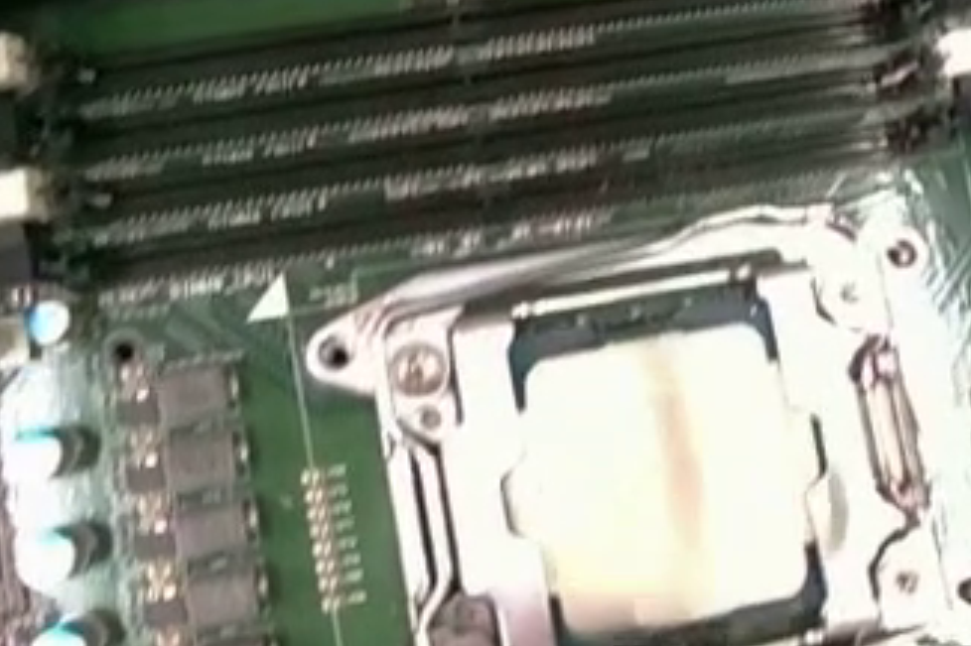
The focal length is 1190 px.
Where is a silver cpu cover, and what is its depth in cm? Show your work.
Location: (644, 439)
Edge pixels: (396, 521), (916, 421)
Apparent size = √((916 − 396)² + (521 − 421)²) = 530 px
Actual size ≈ 8.4 cm
Depth = focal length × actual size ÷ apparent size = 1190 × 8.4 ÷ 530 = 18.9 cm
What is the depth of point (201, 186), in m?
0.186
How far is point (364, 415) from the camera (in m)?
0.186
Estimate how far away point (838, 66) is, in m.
0.200
